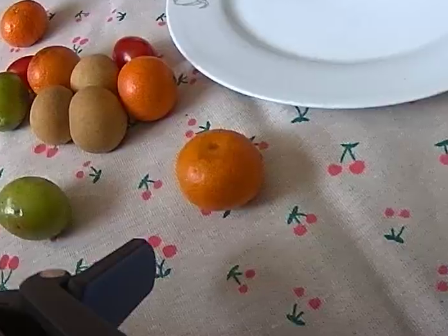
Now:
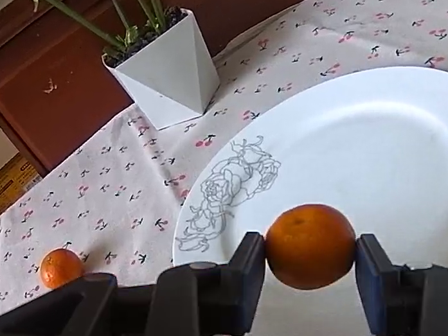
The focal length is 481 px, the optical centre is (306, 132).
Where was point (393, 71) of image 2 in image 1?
out of view
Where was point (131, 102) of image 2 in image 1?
out of view
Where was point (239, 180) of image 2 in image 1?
out of view
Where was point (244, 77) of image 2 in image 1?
out of view
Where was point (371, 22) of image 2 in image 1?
out of view
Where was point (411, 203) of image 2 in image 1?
[432, 1]
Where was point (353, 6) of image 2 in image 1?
out of view
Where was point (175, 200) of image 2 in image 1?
out of view
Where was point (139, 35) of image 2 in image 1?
out of view
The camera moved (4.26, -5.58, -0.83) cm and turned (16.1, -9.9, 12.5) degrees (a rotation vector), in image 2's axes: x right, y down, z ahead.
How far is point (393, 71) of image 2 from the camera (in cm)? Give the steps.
Same point in image 1: out of view, so can't triangulate
Estimated depth ~ 32.2 cm
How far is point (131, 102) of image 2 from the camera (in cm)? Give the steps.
Same point in image 1: out of view, so can't triangulate
Estimated depth ~ 49.3 cm
